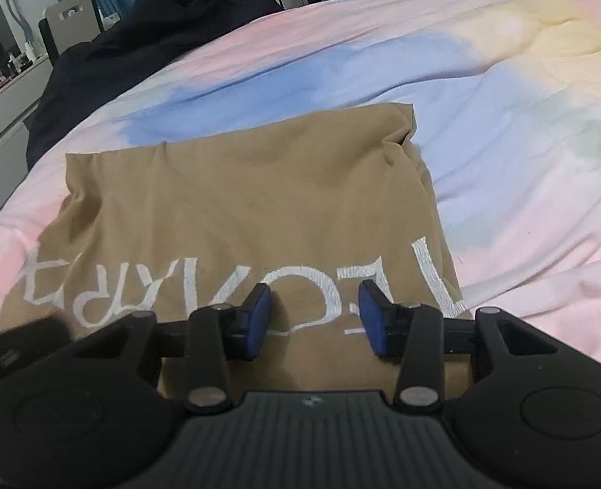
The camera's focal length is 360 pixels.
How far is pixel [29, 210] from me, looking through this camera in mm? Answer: About 329 millimeters from the camera.
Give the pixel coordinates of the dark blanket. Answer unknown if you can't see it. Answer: [152, 30]
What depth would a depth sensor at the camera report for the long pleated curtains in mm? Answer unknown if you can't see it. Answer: unknown
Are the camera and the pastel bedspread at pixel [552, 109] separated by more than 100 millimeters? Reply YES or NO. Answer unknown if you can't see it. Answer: YES.
